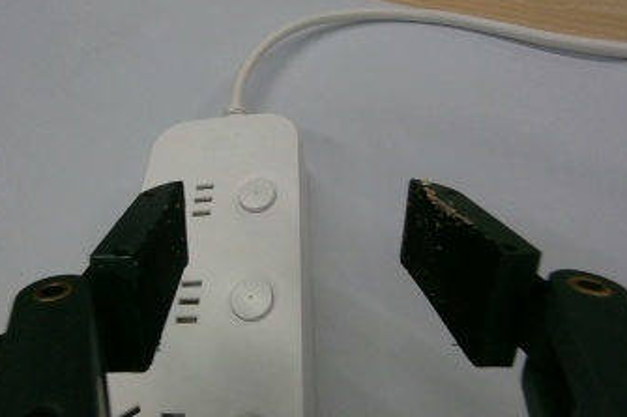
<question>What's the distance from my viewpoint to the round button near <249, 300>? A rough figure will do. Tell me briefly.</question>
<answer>Somewhere near 5 inches.</answer>
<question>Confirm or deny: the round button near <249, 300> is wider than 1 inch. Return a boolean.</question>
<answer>false</answer>
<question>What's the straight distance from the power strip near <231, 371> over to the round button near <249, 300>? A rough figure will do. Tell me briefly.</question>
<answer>That's roughly 1 inch.</answer>
